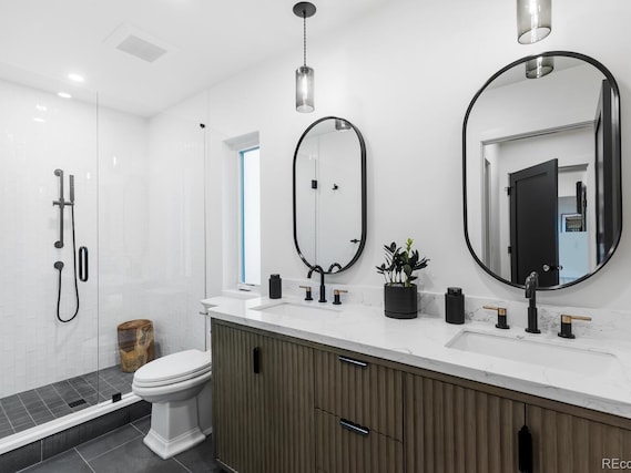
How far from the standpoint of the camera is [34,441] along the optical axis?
1.96 meters

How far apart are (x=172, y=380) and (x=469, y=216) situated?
6.00ft

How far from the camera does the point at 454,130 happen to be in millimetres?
1603

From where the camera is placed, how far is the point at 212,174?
2.84 metres

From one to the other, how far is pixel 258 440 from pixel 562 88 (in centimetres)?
198

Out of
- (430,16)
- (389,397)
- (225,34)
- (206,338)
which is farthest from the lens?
(206,338)

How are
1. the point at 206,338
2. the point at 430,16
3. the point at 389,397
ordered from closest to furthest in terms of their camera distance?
the point at 389,397
the point at 430,16
the point at 206,338

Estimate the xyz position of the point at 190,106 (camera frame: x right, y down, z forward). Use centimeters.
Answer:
(-111, -115, 304)

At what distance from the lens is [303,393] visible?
4.63ft

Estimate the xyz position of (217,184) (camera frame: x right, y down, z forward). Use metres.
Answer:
(-0.79, -0.42, 2.79)

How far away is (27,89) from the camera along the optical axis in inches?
105

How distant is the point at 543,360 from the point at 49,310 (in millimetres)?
3353

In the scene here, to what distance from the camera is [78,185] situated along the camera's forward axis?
285 cm

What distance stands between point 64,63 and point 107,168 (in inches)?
31.1

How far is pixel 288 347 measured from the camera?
4.80 ft

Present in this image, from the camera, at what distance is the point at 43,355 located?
2.72m

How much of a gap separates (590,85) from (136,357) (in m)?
3.41

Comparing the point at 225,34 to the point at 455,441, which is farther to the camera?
the point at 225,34

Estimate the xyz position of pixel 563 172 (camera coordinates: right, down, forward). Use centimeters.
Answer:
(98, -25, 135)

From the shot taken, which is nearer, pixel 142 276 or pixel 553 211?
pixel 553 211

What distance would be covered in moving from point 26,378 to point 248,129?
2532mm

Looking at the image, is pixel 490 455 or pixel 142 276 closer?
pixel 490 455

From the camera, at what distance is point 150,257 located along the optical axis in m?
3.05
